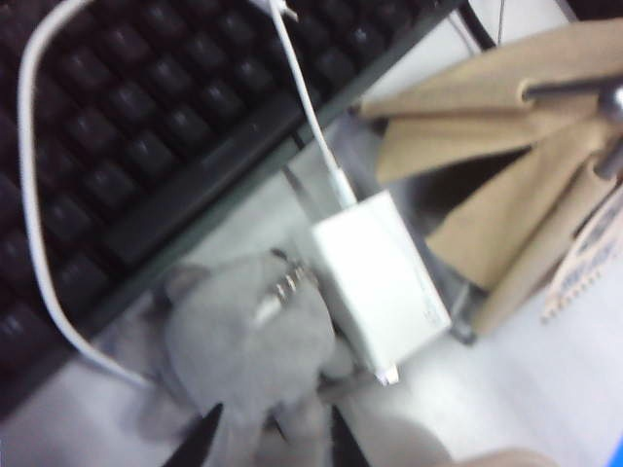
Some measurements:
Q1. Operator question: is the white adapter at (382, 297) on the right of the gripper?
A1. yes

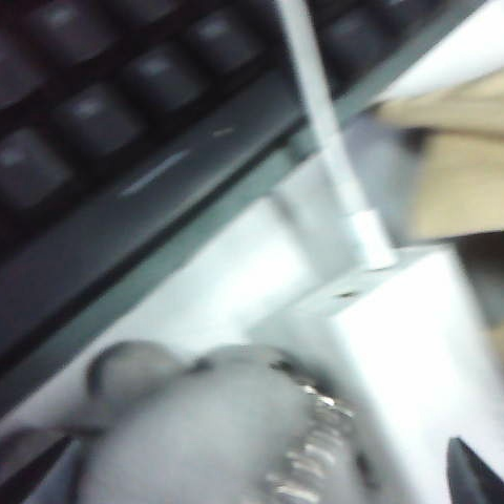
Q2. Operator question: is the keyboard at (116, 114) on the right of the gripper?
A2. no

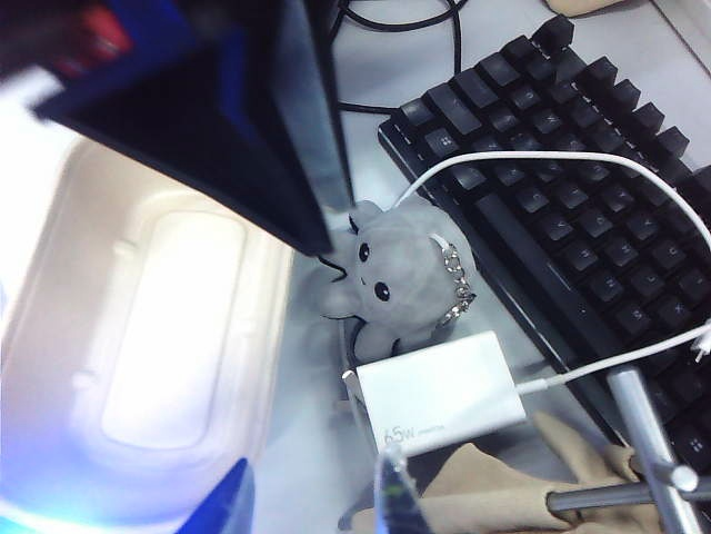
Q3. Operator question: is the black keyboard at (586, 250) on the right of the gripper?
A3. yes

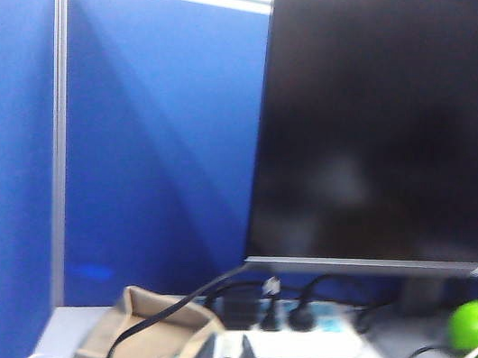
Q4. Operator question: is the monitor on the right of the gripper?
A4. yes

